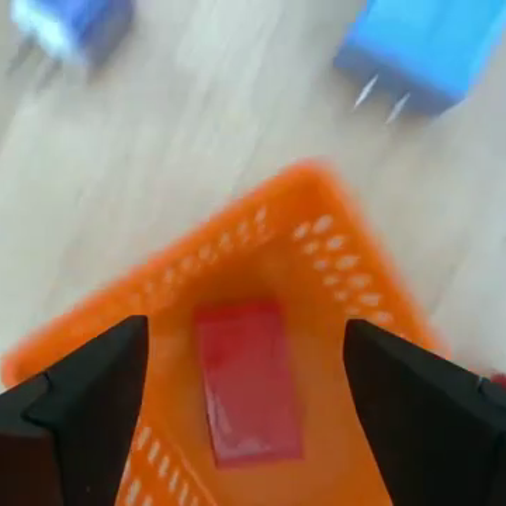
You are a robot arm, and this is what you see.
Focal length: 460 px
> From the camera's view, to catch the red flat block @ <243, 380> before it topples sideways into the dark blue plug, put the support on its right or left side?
left
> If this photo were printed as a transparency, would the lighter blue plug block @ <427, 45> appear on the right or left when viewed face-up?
right
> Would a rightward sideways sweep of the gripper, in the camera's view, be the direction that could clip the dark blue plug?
no
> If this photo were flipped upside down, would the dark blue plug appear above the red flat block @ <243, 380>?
no
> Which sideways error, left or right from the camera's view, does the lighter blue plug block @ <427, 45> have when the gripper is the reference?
right
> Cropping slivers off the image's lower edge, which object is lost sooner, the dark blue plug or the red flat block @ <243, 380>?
the red flat block
